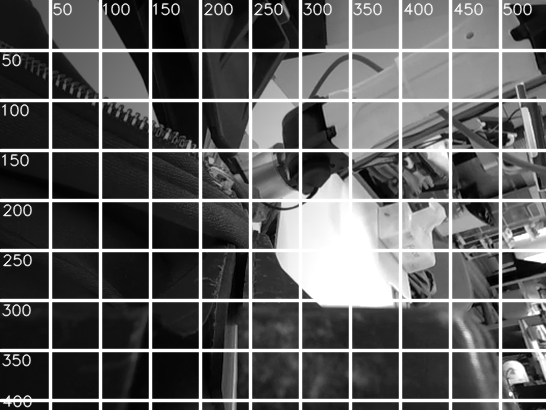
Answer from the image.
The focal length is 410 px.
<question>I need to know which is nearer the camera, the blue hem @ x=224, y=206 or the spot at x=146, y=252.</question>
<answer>Closer: the blue hem @ x=224, y=206</answer>
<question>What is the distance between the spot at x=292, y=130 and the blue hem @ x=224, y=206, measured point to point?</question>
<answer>Best guess: 34.0 centimetres.</answer>
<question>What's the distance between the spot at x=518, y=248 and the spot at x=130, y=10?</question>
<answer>536.8 centimetres</answer>
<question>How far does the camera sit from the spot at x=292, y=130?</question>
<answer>About 46.0 centimetres from the camera.</answer>
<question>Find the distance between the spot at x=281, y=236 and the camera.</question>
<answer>Around 58.9 centimetres.</answer>
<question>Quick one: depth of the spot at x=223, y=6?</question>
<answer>Roughly 17.4 centimetres from the viewpoint.</answer>
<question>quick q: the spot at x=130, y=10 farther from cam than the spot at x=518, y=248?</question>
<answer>Nope.</answer>
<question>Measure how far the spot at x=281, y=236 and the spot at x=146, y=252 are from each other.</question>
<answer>Approximately 43.9 centimetres.</answer>
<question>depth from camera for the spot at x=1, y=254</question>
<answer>It's 15.0 centimetres away.</answer>
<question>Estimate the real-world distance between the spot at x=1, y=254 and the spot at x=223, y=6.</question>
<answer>Approximately 13.5 centimetres.</answer>
